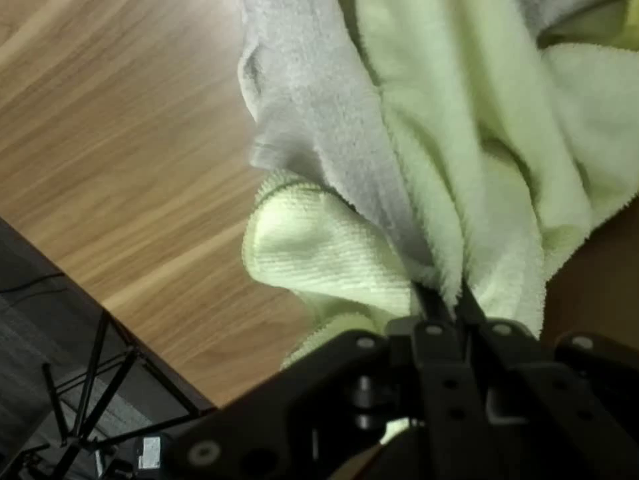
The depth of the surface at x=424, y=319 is fourteen centimetres.
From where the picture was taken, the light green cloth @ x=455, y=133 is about sixteen centimetres away.
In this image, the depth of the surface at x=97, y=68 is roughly thirty-one centimetres.
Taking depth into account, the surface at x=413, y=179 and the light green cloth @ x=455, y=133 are two centimetres apart.
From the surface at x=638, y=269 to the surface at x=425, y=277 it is eleven centimetres.
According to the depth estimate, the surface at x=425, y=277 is sixteen centimetres from the camera.
